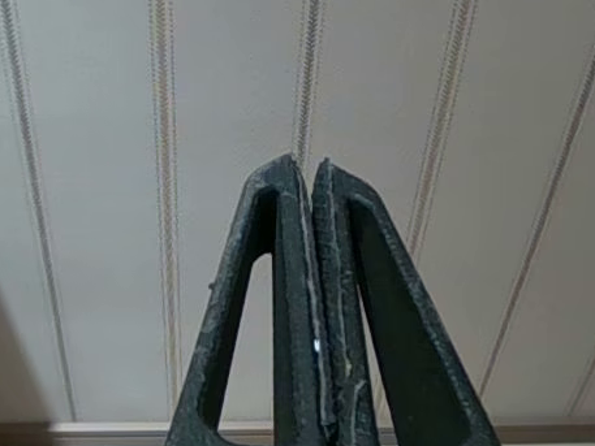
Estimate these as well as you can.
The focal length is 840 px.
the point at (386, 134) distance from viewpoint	55.1 centimeters
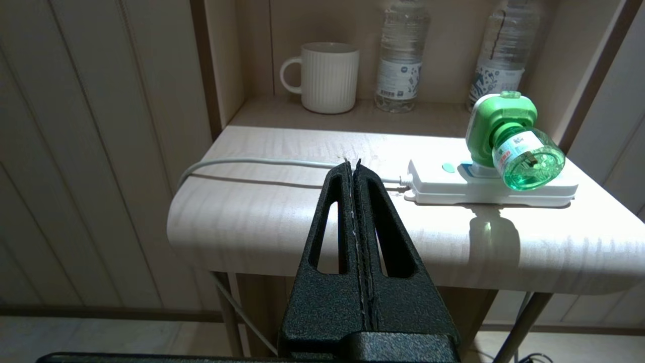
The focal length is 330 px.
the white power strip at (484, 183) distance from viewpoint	29.2 centimeters
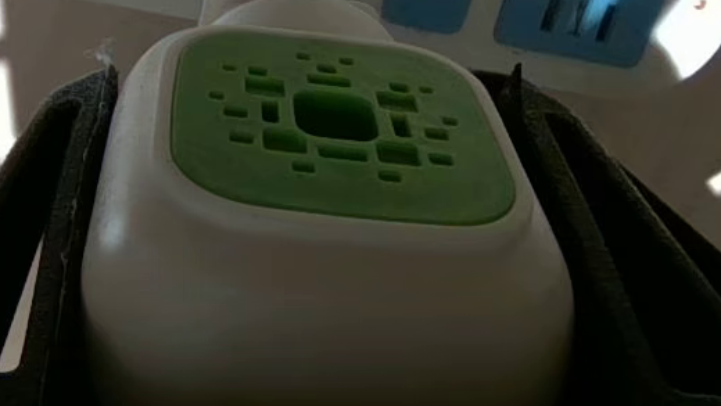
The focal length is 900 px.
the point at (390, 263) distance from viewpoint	7.9 centimeters
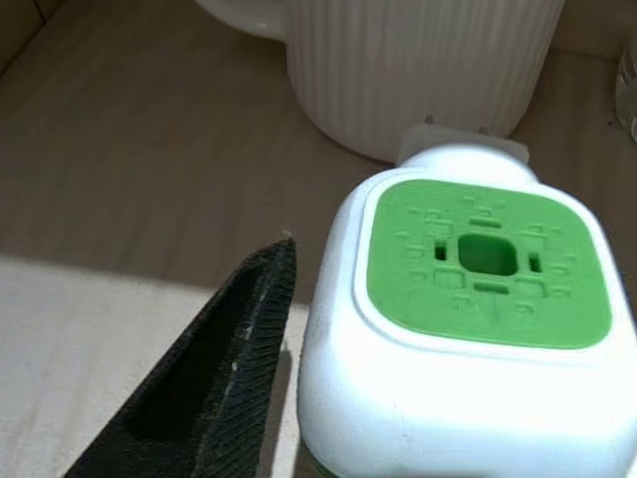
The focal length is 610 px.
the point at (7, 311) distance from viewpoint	18.2 centimeters
